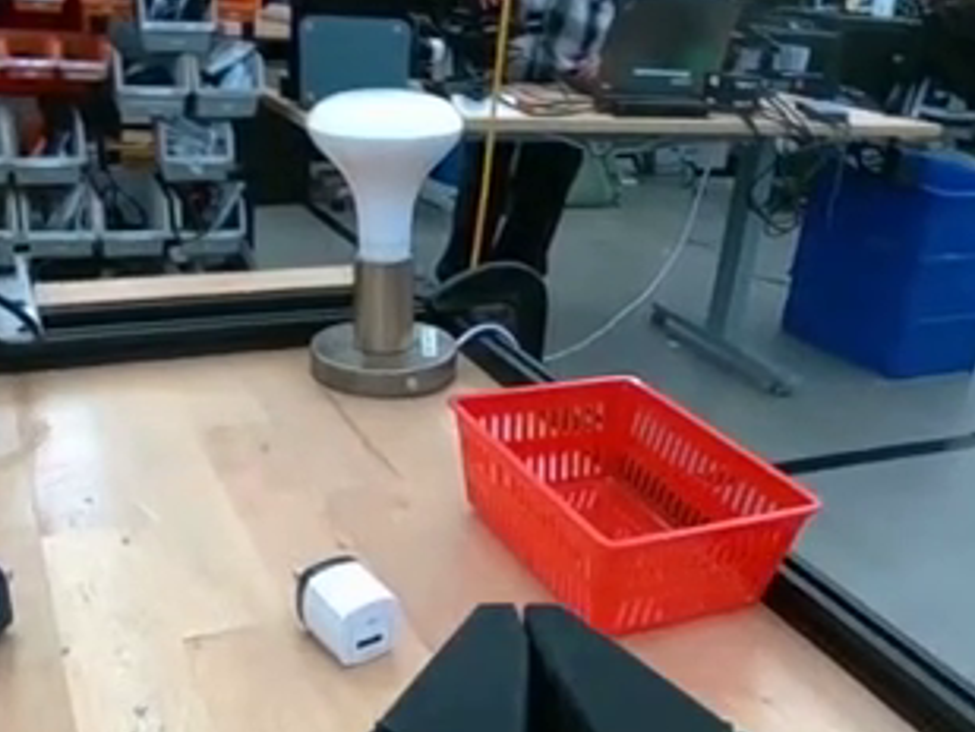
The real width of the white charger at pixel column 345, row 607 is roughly 1.8 inches.
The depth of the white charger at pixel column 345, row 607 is 15.7 inches.
